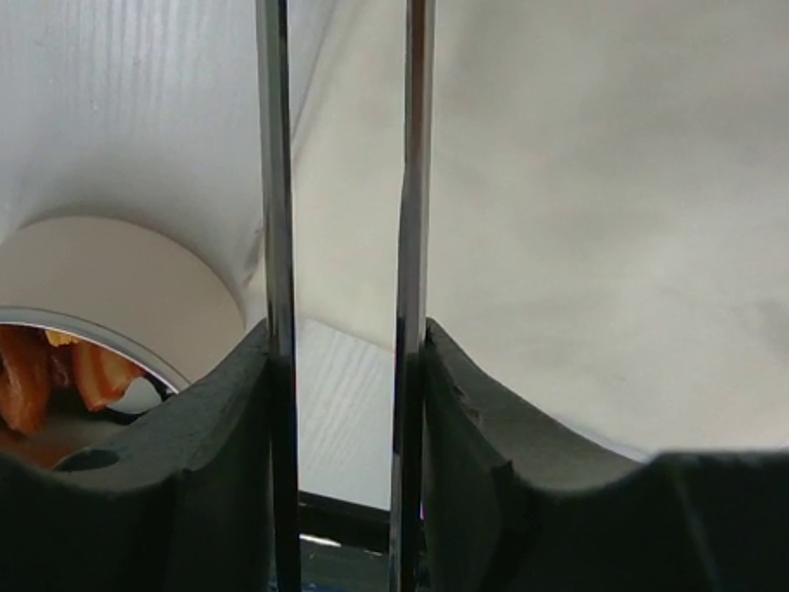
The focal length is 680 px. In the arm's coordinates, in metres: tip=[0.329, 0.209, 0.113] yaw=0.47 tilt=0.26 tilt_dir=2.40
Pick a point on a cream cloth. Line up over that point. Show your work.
Cream cloth: at (670, 238)
Going straight down, the gripper lands at: (374, 142)
Offset right in the image ≈ 0.102 m
Offset up in the image ≈ -0.032 m
Image right, in the arm's axes = (cos(yaw), sin(yaw)) = (cos(0.47), sin(0.47)) = (0.892, 0.453)
Image up, in the arm's axes = (-sin(yaw), cos(yaw)) = (-0.453, 0.892)
Move = offset right · image right + offset up · image up = 0.102 · (0.892, 0.453) + (-0.032) · (-0.453, 0.892) = (0.105, 0.018) m
New position = tip + move = (0.329, 0.209) + (0.105, 0.018) = (0.434, 0.227) m
Length of the move = √(0.105² + 0.018²) = 0.107 m
Lined up already (within 0.02 m)? 0.107 ≥ 0.02, so no
